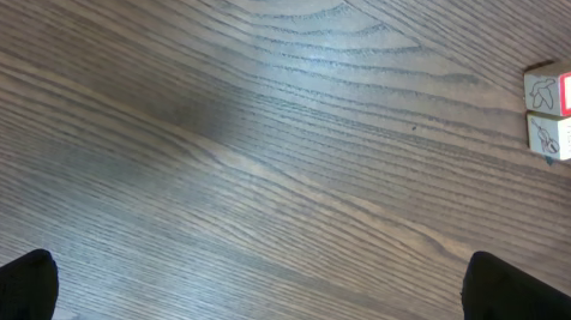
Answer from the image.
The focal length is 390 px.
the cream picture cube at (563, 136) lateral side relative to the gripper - Right
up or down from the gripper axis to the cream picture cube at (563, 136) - Down
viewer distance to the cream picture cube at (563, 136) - 27.4 cm
